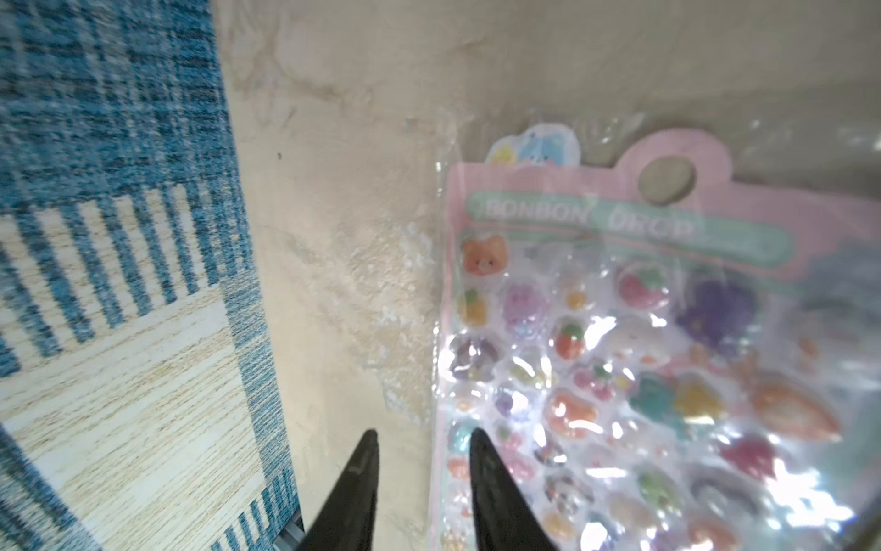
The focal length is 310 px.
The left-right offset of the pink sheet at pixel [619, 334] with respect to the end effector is fifty-one millimetres to the right.
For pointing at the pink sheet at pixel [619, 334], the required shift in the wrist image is up.
